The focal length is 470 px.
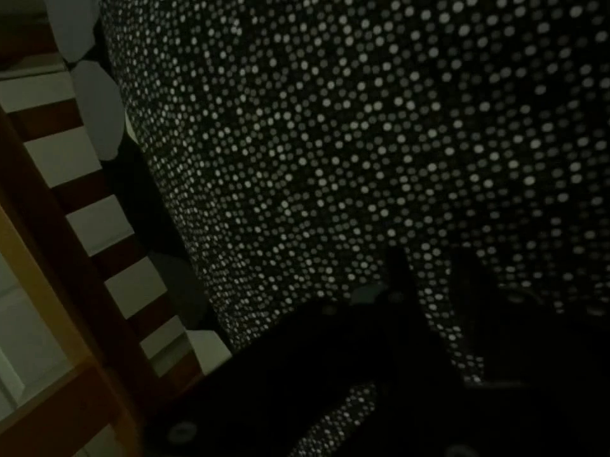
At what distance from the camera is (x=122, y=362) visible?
63.7 centimetres

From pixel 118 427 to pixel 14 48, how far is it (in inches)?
19.53

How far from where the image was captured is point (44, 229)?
591mm

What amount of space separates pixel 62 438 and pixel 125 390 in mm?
84

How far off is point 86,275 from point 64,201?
9.9cm

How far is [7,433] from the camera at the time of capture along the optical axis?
53.1 cm

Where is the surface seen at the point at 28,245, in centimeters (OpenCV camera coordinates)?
(-32.1, 2.0, 57.1)

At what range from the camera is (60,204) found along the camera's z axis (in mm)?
617

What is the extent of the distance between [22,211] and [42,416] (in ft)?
0.786

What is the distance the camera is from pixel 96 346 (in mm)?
614

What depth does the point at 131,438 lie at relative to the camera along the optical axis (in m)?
0.644

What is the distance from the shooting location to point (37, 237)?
58.4cm

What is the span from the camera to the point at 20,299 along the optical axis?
129.2cm

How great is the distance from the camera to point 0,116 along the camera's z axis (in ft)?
1.865

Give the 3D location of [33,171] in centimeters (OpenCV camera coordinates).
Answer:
(-32.5, -6.8, 58.8)

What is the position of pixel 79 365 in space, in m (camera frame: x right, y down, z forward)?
(-0.290, 0.178, 0.626)

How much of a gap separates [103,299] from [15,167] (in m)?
0.190

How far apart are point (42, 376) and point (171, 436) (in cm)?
146.3
